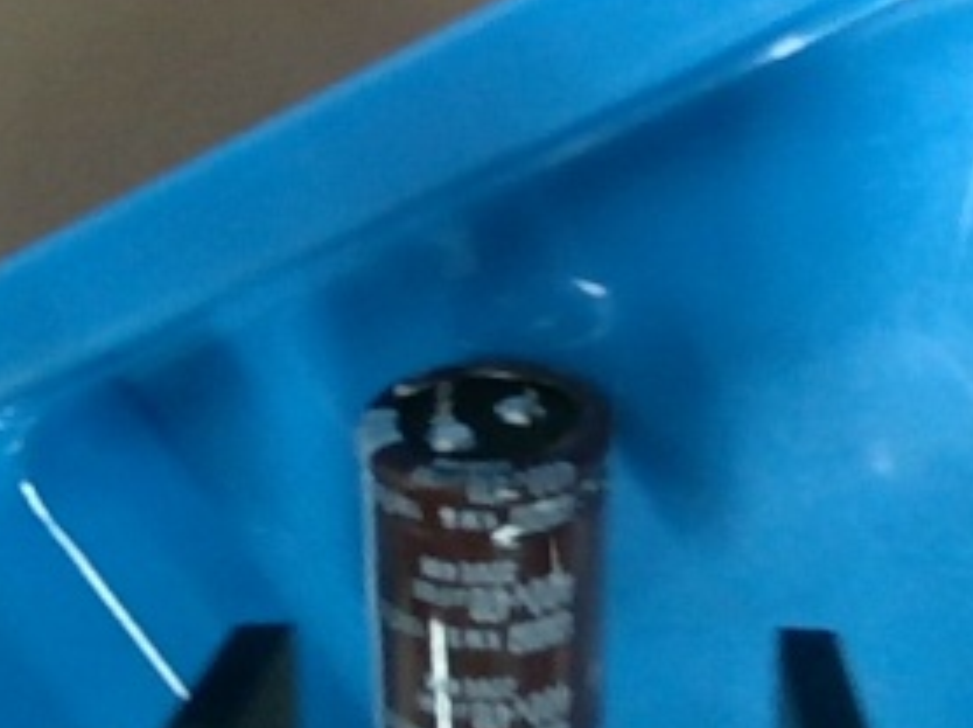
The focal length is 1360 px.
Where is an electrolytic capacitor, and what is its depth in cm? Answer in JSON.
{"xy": [491, 572], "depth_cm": 14.2}
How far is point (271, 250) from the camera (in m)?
0.131
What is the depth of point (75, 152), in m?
0.168
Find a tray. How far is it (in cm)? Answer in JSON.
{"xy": [537, 47], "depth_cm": 12.2}
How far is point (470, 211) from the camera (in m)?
0.161
